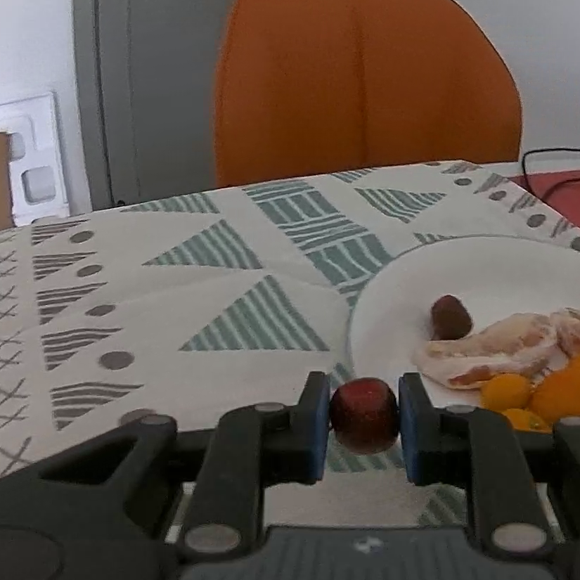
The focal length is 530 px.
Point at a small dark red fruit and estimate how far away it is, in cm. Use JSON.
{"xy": [362, 408], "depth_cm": 12.7}
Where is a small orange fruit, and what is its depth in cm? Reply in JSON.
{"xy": [506, 389], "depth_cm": 23.8}
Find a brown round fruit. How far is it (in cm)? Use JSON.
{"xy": [451, 323], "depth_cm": 28.2}
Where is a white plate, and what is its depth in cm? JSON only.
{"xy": [503, 275], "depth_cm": 31.8}
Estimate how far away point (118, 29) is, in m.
1.266
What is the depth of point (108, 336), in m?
0.264
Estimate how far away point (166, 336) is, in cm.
27.1
